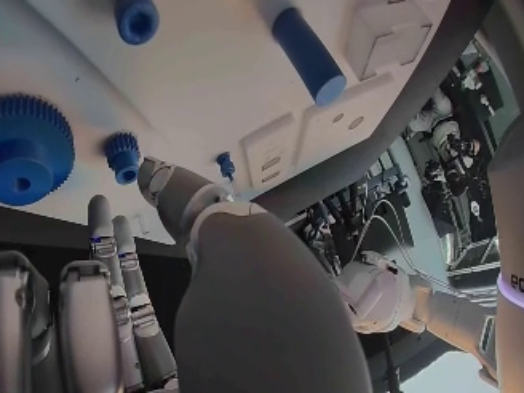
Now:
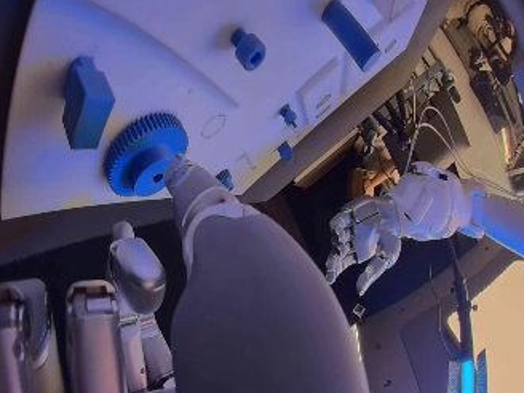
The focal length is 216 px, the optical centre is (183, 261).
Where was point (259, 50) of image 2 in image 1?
[146, 11]
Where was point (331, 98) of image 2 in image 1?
[280, 163]
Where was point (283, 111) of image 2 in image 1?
[220, 159]
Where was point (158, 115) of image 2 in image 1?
[33, 101]
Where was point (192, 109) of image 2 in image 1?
[84, 110]
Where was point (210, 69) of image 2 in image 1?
[91, 46]
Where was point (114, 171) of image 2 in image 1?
out of view
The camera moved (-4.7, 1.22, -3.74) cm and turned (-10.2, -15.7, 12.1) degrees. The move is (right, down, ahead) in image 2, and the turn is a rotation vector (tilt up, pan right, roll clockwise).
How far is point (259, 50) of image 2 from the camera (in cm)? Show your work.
Same point in image 1: (146, 11)
Lens distortion: too large to triangulate
Depth by eye ≈ 7.8 cm
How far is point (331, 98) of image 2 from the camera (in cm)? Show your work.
Same point in image 1: (280, 163)
Lens distortion: too large to triangulate
Depth by eye ≈ 21.2 cm
